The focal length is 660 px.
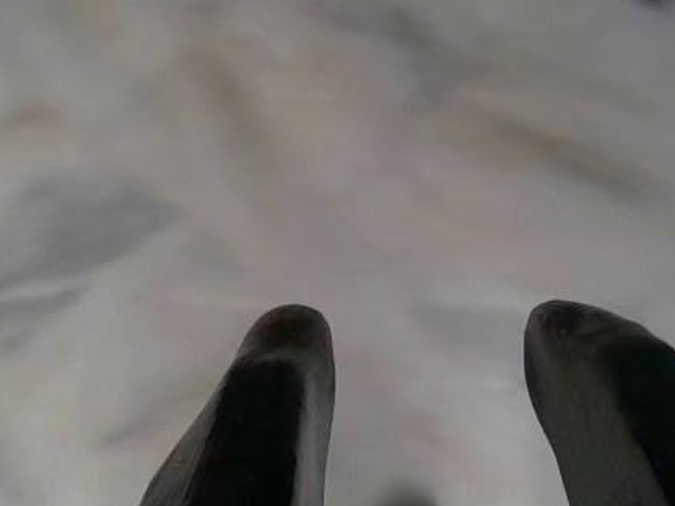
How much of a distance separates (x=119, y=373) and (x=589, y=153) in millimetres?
647

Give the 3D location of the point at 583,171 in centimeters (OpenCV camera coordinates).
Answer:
(31.2, -10.3, 83.0)

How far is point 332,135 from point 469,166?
0.176 metres

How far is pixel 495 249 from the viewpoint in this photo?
32.00 inches

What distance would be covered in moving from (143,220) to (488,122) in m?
0.452

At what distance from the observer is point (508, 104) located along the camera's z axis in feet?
2.762

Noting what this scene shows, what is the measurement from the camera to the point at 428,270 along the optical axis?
0.807 meters

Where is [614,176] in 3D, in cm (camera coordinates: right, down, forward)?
(35.2, -9.7, 82.9)

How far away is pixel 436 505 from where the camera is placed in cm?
65.8

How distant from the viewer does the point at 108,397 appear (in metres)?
0.800

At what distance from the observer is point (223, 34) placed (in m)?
0.882

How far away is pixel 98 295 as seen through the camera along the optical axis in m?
0.827

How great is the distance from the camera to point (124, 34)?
0.898 metres

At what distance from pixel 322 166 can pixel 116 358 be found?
0.346 meters

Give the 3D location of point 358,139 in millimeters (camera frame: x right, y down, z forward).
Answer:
(27, -143, 837)

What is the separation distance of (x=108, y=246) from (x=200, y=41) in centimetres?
29.4

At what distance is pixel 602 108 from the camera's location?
84.1cm

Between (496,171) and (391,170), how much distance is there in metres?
0.133
